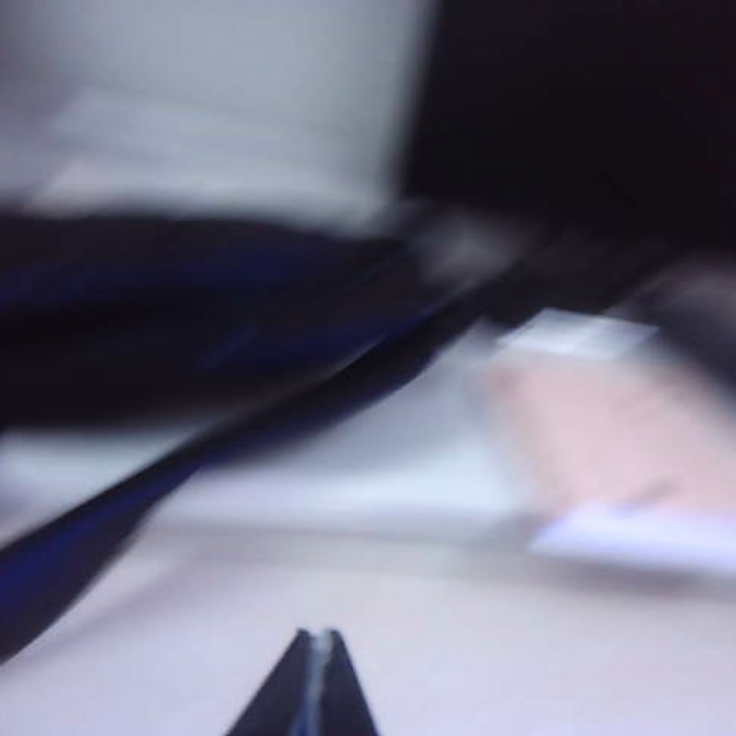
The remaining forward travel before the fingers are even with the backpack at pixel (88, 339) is 242 mm.
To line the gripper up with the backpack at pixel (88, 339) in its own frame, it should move 142 mm to the left and 74 mm down.
